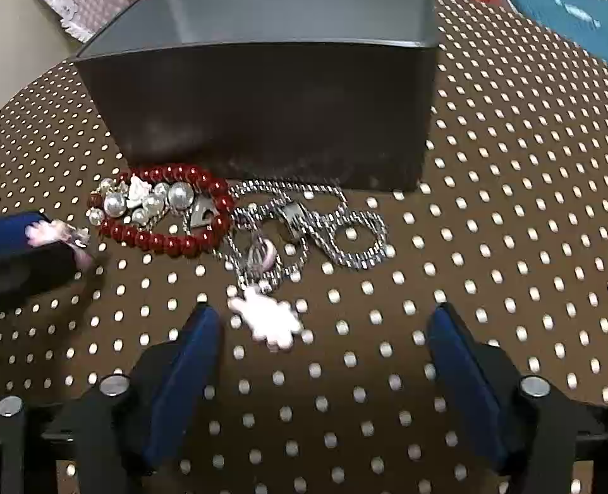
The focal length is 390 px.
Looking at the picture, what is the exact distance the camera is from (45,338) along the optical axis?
136 millimetres

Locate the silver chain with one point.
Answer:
[311, 229]

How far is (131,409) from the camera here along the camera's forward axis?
74mm

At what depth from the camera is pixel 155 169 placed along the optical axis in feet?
0.548

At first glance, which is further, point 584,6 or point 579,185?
point 584,6

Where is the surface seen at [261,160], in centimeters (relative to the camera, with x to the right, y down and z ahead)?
(-1.7, -3.6, 15.7)

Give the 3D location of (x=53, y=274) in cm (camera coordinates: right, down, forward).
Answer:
(-8.8, 1.2, 11.7)

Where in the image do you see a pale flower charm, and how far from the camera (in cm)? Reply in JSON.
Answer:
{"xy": [270, 318], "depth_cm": 13.3}

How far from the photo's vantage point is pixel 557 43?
212 millimetres

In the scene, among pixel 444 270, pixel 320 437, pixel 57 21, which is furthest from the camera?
pixel 57 21

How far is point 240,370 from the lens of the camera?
0.125 meters

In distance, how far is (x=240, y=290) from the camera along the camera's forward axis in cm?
14.0

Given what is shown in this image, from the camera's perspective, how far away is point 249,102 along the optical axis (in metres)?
0.132

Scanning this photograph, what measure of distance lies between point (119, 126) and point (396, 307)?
14.0 centimetres

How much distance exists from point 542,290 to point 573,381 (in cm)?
3.7

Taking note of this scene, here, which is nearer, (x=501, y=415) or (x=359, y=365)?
(x=501, y=415)

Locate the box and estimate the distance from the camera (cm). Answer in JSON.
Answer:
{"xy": [273, 115], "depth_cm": 13.5}

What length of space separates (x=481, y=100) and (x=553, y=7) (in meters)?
1.051

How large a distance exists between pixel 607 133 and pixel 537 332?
5.26 inches

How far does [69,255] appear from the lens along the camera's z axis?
0.122 m
